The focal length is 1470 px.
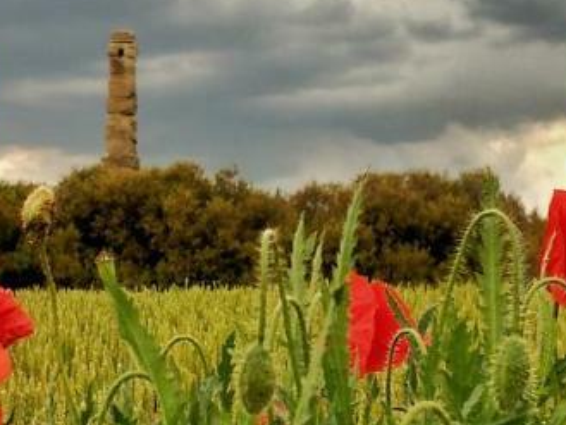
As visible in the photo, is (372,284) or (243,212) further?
(243,212)

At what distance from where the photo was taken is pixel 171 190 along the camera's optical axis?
14316 mm

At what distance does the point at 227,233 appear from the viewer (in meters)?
13.4

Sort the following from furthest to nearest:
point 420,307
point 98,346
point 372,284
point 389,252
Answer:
1. point 389,252
2. point 420,307
3. point 98,346
4. point 372,284

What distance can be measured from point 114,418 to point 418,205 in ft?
40.5

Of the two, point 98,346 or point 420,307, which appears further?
point 420,307

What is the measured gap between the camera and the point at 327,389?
50.1 inches

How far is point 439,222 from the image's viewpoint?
13363mm

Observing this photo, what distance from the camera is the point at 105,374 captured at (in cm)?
306

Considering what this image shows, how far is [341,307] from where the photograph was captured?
1134 millimetres

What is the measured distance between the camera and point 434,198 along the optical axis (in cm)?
1419

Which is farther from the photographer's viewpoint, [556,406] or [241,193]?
[241,193]

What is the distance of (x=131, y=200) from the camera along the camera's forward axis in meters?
14.1

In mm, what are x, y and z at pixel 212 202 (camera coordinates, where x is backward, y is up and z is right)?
(-13725, 98, -666)

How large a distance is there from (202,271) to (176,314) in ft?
25.5

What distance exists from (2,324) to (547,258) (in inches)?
23.5

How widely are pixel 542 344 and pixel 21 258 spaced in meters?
12.0

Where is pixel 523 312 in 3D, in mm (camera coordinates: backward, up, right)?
(-1497, -100, 241)

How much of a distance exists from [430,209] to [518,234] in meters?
12.2

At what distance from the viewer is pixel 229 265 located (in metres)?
13.5

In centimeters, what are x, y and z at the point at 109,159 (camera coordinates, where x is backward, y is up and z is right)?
(-2937, 107, -351)

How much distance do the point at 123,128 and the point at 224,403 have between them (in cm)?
2834

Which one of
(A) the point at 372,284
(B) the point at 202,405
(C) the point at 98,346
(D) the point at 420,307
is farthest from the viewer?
(D) the point at 420,307
